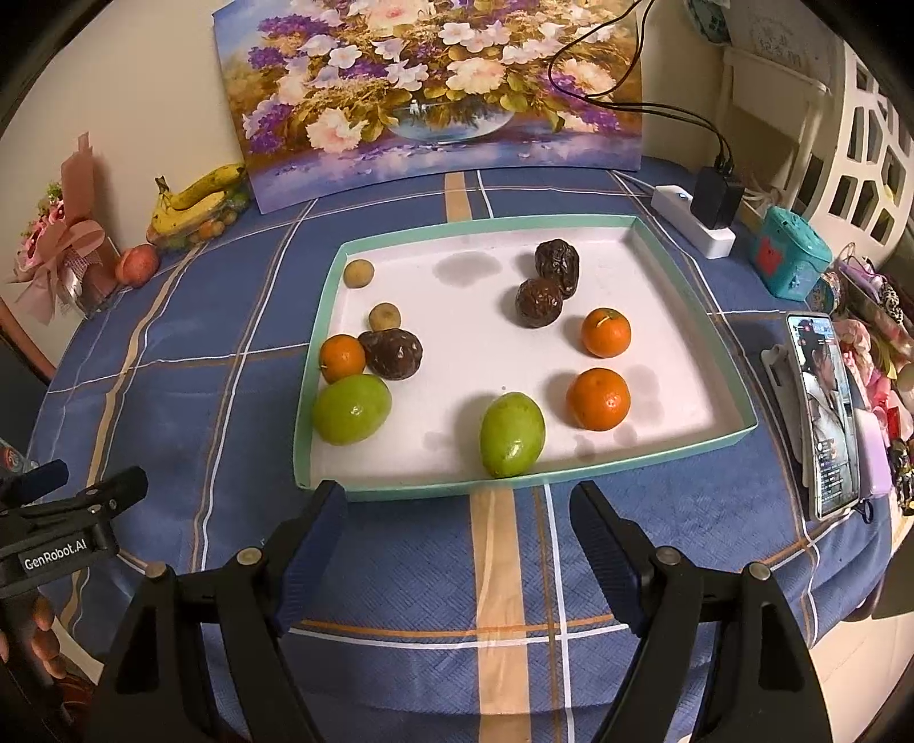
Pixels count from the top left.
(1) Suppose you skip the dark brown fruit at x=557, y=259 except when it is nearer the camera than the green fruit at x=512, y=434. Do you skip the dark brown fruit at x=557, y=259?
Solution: Yes
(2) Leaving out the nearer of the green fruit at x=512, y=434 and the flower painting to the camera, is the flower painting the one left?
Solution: Yes
